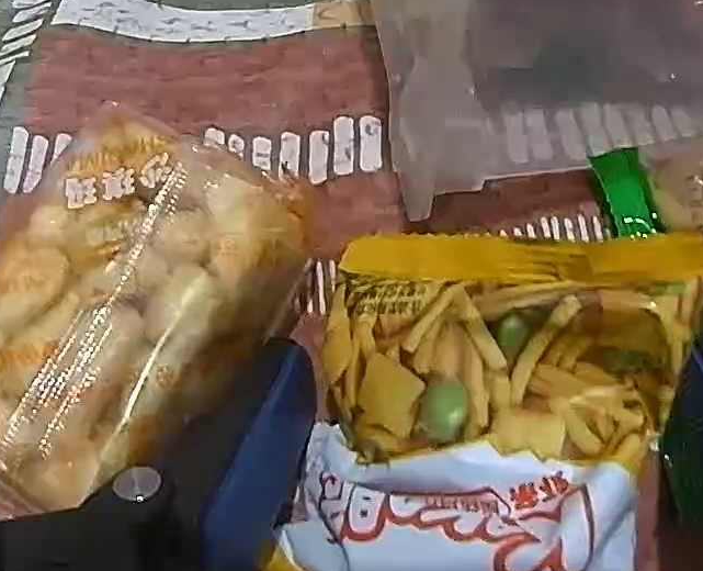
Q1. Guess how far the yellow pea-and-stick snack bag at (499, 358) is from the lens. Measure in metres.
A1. 0.10

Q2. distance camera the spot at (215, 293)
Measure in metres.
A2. 0.11

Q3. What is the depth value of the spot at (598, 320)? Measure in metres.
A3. 0.09

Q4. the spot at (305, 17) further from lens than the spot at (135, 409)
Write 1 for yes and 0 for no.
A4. 1

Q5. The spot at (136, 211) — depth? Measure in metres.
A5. 0.11

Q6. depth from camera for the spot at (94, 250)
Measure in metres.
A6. 0.11

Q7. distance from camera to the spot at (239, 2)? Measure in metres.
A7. 0.18

